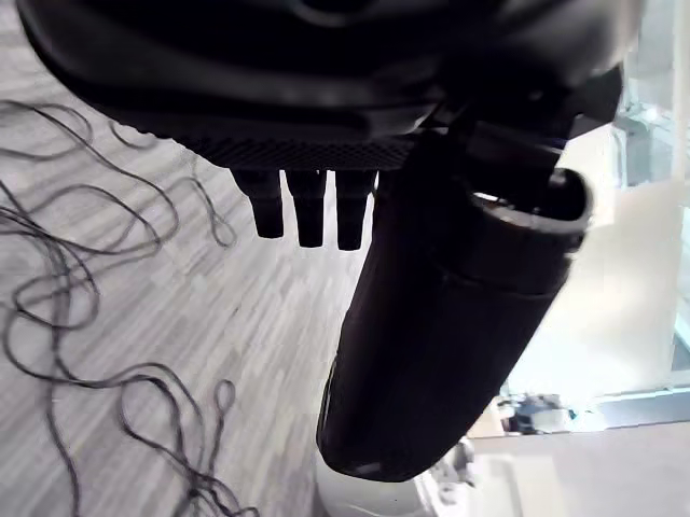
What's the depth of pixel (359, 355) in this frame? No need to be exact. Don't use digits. Eight centimetres.
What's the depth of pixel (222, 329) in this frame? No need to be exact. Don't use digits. Ninety-eight centimetres.
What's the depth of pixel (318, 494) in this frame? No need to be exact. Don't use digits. One hundred twenty centimetres.
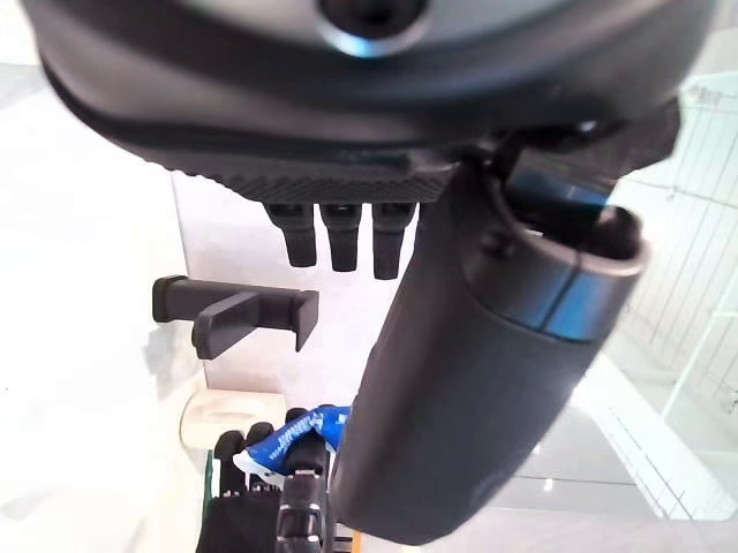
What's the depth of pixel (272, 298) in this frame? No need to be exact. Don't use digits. Forty-one centimetres.
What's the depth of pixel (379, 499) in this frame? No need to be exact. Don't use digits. Eight centimetres.
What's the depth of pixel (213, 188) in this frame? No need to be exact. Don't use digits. Forty-two centimetres.
